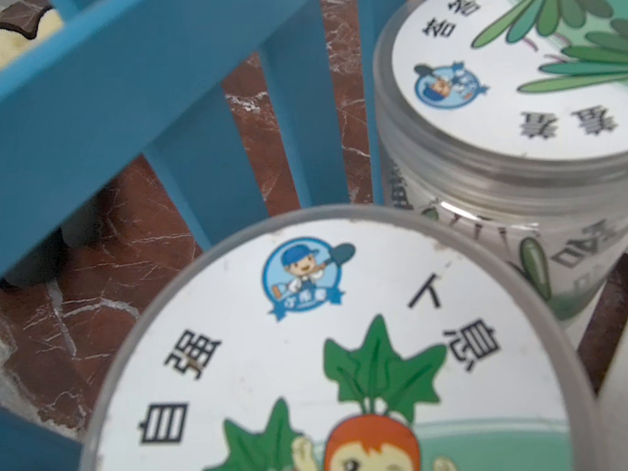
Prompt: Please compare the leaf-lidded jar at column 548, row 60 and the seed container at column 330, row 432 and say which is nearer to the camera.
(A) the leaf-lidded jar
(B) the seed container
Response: (B)

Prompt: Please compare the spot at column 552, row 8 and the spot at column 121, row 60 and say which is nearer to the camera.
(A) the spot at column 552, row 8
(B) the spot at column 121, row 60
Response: (B)

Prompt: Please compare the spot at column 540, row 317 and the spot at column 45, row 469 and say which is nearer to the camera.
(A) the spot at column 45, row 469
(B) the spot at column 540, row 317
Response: (B)

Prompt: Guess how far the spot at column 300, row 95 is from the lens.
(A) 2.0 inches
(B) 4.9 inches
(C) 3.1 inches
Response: (B)

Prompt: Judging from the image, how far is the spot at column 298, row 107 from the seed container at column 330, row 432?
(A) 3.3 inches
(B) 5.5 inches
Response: (A)

